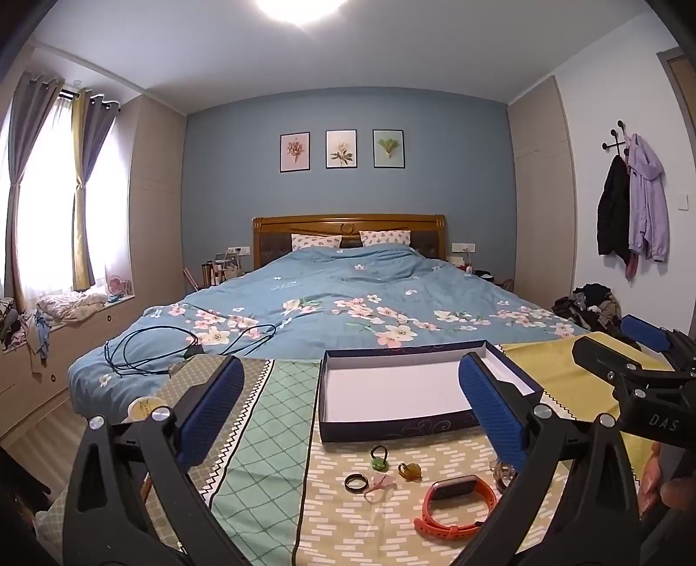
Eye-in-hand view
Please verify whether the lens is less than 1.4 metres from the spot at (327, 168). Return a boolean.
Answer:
false
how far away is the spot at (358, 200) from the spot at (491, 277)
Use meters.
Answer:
approximately 1.48 metres
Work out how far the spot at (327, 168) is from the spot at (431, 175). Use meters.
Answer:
approximately 1.00 metres
